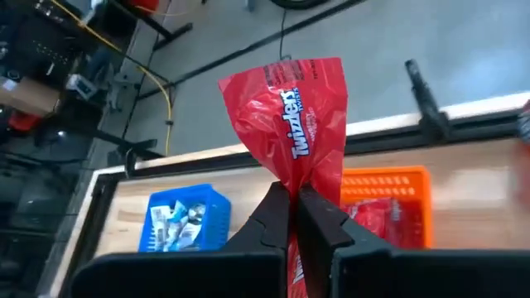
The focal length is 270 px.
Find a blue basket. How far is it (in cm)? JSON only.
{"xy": [197, 194], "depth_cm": 40.0}
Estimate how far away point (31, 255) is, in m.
2.870
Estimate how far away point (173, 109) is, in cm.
247.0
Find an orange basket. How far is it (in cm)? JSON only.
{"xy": [402, 183], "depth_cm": 24.4}
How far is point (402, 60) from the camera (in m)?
1.287
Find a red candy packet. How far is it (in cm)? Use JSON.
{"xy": [286, 96], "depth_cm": 10.5}
